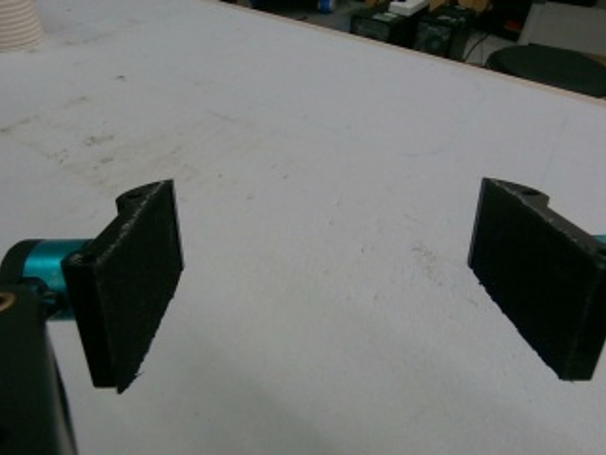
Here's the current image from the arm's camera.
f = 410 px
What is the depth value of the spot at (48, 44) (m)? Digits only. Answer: 0.442
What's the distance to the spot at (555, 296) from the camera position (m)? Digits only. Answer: 0.082
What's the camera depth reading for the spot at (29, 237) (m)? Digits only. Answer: 0.226
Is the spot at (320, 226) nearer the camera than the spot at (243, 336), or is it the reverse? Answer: spot at (243, 336)
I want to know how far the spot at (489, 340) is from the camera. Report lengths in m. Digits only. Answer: 0.193
